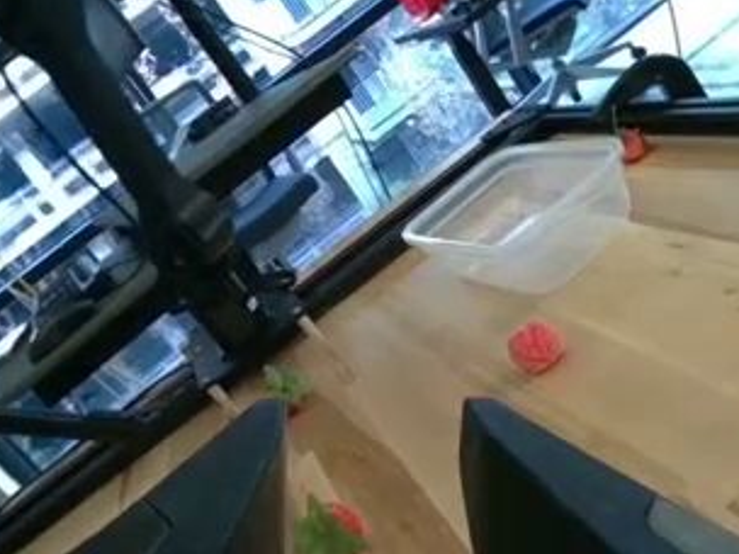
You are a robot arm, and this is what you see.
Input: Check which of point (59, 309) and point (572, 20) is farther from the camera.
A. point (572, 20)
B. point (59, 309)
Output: A
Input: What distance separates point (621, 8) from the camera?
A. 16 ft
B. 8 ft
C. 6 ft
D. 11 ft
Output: D
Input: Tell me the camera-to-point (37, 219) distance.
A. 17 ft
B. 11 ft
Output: B
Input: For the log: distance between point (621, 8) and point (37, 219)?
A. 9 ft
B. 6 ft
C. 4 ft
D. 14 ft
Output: A
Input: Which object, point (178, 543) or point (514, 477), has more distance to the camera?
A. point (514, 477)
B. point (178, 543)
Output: A
